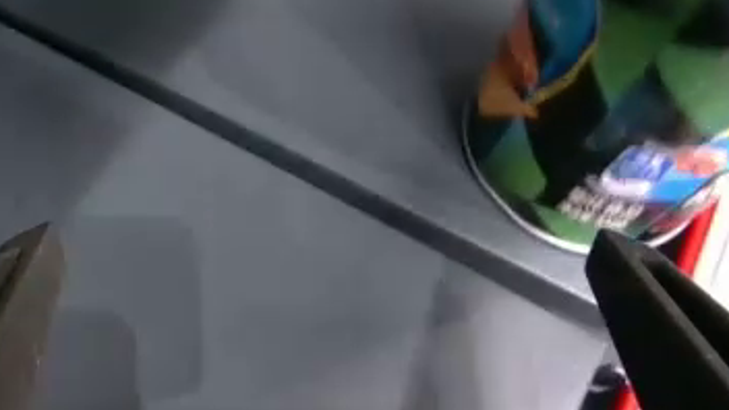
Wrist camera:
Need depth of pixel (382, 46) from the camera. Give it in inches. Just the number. 8.0
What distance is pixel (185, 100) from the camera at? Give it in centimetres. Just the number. 18.8
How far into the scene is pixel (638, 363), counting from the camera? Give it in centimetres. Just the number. 11.6
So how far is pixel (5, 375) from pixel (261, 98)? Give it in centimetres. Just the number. 11.7
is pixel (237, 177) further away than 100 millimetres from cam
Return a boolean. True
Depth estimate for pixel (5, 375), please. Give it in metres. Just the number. 0.089
